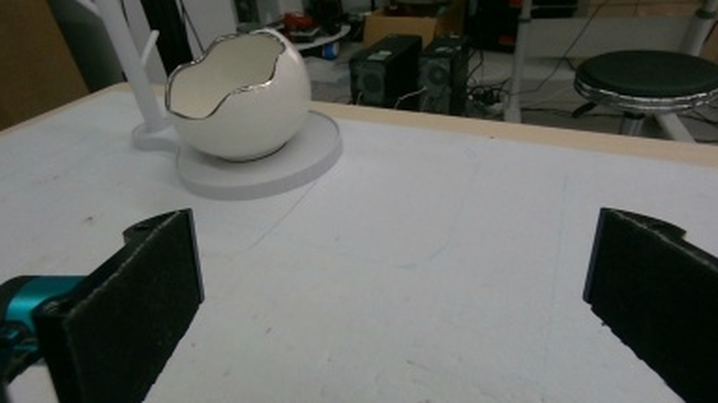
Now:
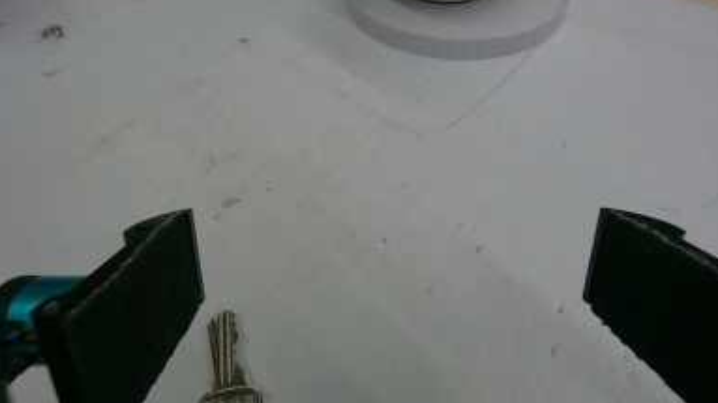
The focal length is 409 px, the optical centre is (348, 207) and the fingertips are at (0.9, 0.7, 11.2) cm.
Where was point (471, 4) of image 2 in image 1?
[270, 157]
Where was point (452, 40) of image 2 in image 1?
[254, 184]
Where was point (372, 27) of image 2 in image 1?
[195, 188]
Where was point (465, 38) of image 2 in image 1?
[263, 181]
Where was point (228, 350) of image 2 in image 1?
out of view
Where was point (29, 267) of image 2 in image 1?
out of view
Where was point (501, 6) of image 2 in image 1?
[290, 154]
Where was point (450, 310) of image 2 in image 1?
[243, 383]
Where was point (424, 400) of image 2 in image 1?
out of view
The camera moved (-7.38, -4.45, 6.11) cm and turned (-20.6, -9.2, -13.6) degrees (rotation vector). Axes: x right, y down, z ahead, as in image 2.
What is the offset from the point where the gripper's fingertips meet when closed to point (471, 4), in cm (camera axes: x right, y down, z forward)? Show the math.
In image 1: (270, 157)
Lens distortion: small
Without the rotation = (270, 157) rotated by (20.6, 9.2, 13.6) degrees = (365, -15)
Parallax in x = 365 - 471 = -106 px
Pixels from centre = 365 - 348 = 17 px
Depth = (focal length · move right - pixels from centre · move ahead) / parallax = (409 · (-7.38) - 17 · 6.11) / (-106) = (-3018.42 - 103.87) / (-106) = -3122.29 / (-106) = 29.5 cm
Right of the camera = (x - centre x) · depth / focal length = (471 - 348) · 29.5 / 409 = 8.9 cm
Down from the camera = (y - centre y) · depth / focal length = (4 - 207) · 29.5 / 409 = -14.6 cm
Offset = (right, down, depth) - fingertips = (8.9, -14.6, 29.5) - (0.9, 0.7, 11.2) = (8.0, -15.3, 18.3) cm
Would closing now pinch that exact spot? no
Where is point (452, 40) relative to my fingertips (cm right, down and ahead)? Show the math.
In image 1: (254, 184)
Lens distortion: small
Without the rotation = (254, 184) rotated by (20.6, 9.2, 13.6) degrees = (343, 14)
Parallax in x = 343 - 452 = -109 px
Pixels from centre = 343 - 348 = -5 px
Depth = (focal length · move right - pixels from centre · move ahead) / parallax = (409 · (-7.38) - (-5) · 6.11) / (-109) = (-3018.42 - (-30.55)) / (-109) = -2987.87 / (-109) = 27.4 cm
Right of the camera = (x - centre x) · depth / focal length = (452 - 348) · 27.4 / 409 = 7.0 cm
Down from the camera = (y - centre y) · depth / focal length = (40 - 207) · 27.4 / 409 = -11.2 cm
Offset = (right, down, depth) - fingertips = (7.0, -11.2, 27.4) - (0.9, 0.7, 11.2) = (6.1, -11.9, 16.2) cm
Would closing now pinch that exact spot? no
